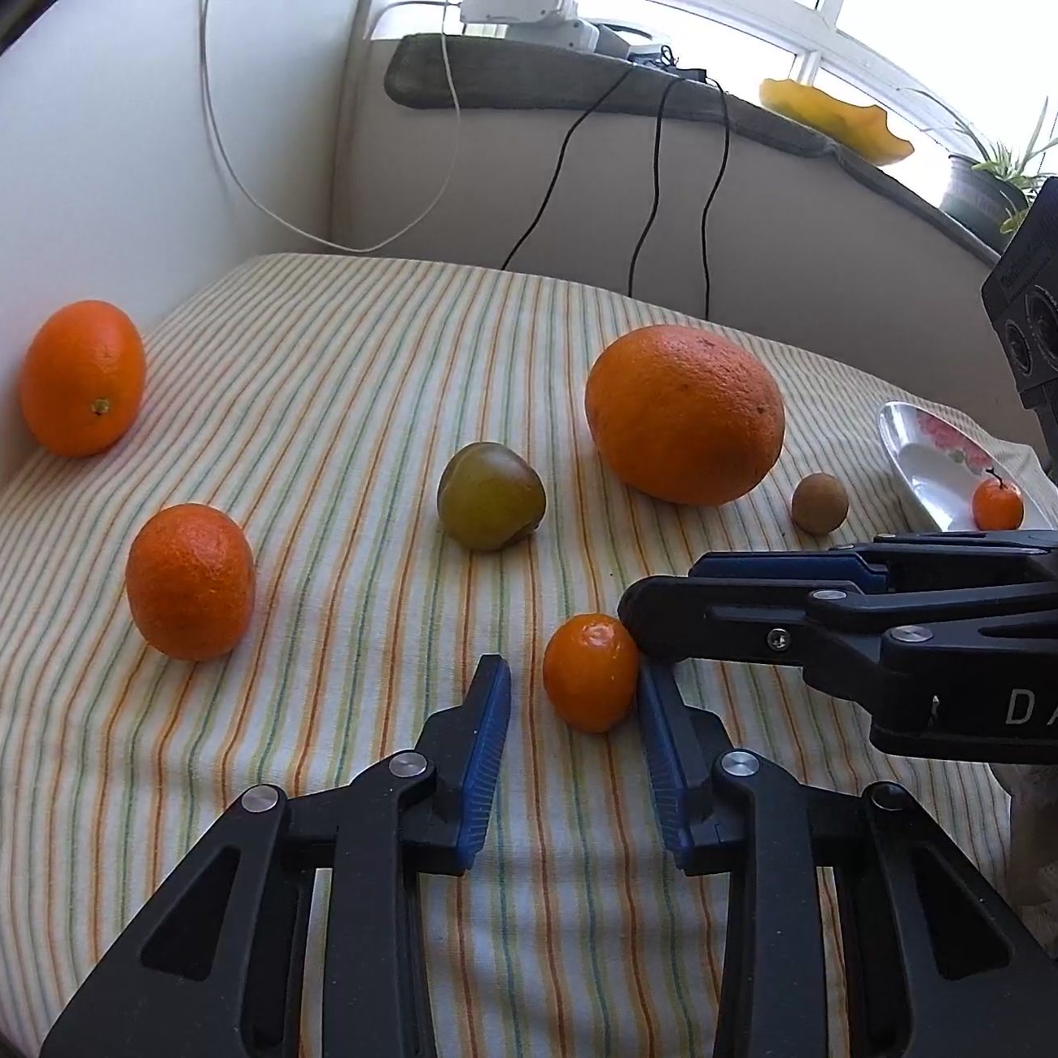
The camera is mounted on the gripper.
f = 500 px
(1) A hand reaching in from which edge of the photo is more likely to knock the small orange fruit near (x=997, y=505), left or right?
Solution: right
(2) After rotating this photo by 360 degrees, is the small orange fruit near (x=997, y=505) to the left or right of the green-brown plum?
Solution: right
(3) Pick the item nearer the photo's left edge: the brown fruit near (x=820, y=505) or the green-brown plum?
Solution: the green-brown plum
(4) Which side edge of the frame is the white flowered plate near (x=938, y=469) closest to: right or left?
Solution: right
